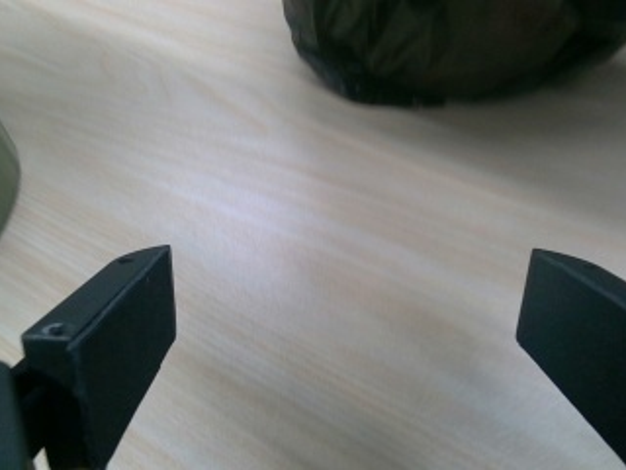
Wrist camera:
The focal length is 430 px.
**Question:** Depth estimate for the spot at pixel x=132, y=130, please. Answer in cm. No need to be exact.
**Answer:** 21 cm

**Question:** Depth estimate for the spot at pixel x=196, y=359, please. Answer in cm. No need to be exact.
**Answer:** 15 cm

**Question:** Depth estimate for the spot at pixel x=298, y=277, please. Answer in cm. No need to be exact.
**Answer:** 16 cm

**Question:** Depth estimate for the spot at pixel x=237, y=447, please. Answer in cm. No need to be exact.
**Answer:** 13 cm

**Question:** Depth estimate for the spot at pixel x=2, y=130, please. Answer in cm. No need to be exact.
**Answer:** 19 cm

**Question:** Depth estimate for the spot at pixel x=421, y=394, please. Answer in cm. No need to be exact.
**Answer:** 14 cm

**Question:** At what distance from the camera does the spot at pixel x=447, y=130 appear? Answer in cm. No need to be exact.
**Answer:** 21 cm

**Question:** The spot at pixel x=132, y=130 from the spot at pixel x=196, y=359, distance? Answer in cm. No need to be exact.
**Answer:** 12 cm

